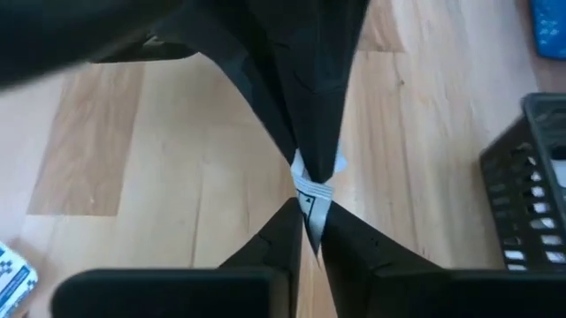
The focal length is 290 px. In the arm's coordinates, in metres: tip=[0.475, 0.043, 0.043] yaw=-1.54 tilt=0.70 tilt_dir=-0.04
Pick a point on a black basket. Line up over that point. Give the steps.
Black basket: at (523, 158)
Where the gripper would land: (296, 224)
Offset right in the picture ≈ 0.105 m
Offset up in the picture ≈ 0.028 m
Picture right, in the arm's axes = (cos(yaw), sin(yaw)) = (cos(-1.54), sin(-1.54)) = (0.031, -1.000)
Picture up, in the arm's axes = (-sin(yaw), cos(yaw)) = (1.000, 0.031)
Move = offset right × picture right + offset up × picture up = 0.105 × (0.031, -1.000) + 0.028 × (1.000, 0.031) = (0.031, -0.104) m
Goal = tip + move = (0.475, 0.043) + (0.031, -0.104) = (0.506, -0.061) m
Length of the move = √(0.031² + (-0.104)²) = 0.109 m
Lined up already (within 0.02 m)? 0.109 ≥ 0.02, so no
